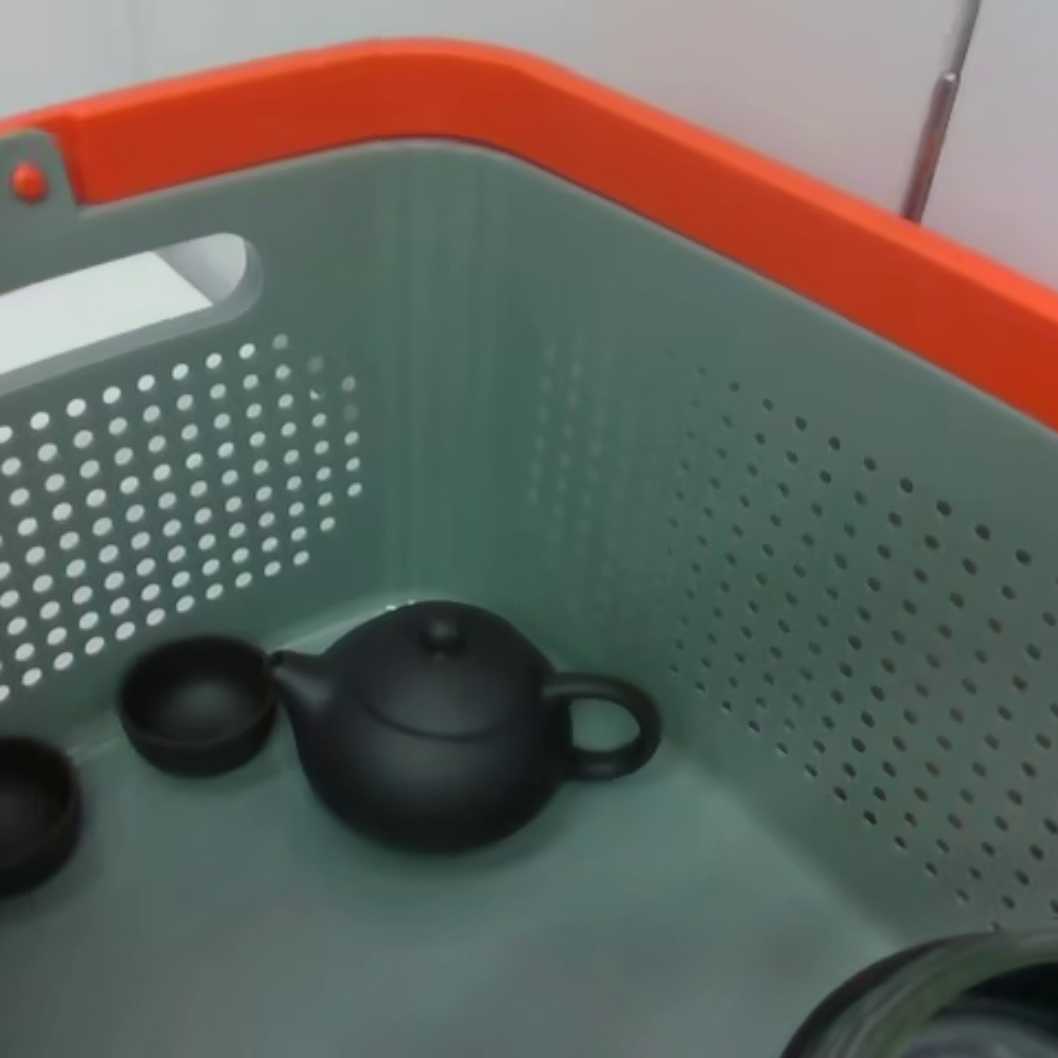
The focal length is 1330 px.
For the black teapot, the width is 8.8 centimeters.
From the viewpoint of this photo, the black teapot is 37.8 centimeters away.
